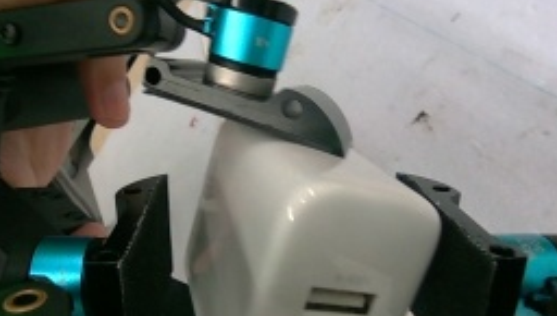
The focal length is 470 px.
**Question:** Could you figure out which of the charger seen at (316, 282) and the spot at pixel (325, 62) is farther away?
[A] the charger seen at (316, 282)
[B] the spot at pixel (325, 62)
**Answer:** B

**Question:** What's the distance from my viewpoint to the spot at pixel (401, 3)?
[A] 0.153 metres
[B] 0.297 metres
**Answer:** B

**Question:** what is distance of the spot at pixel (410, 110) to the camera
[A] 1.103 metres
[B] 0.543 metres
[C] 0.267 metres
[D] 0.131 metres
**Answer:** C

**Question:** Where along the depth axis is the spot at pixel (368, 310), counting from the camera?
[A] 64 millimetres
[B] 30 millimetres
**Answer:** A

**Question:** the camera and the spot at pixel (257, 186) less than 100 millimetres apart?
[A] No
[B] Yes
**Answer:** B

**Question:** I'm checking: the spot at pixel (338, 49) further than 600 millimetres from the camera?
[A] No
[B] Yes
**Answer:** A

